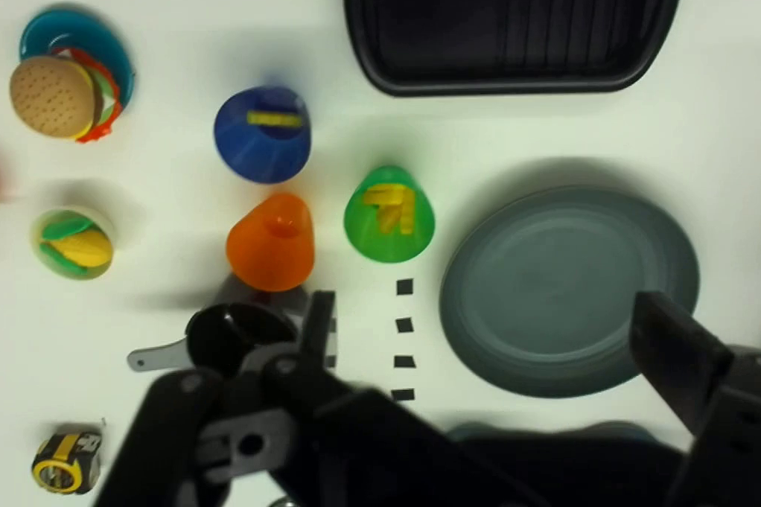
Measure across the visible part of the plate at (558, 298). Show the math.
Physical size ~ 24.2 cm
Edges: (486, 380), (642, 201)
Size in the image = sqrt((642 - 486)**2 + (380 - 201)**2) = 237 px
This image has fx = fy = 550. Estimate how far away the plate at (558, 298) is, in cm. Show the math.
Depth = focal length * physical size / size in the image = 550 * 24.2 / 237 = 56.2 cm
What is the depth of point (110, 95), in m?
0.469
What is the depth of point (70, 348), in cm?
64.1
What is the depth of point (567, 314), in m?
0.586
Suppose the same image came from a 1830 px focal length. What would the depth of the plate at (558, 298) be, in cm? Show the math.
Depth = focal length * physical size / size in the image = 1830 * 24.2 / 237 = 186.9 cm
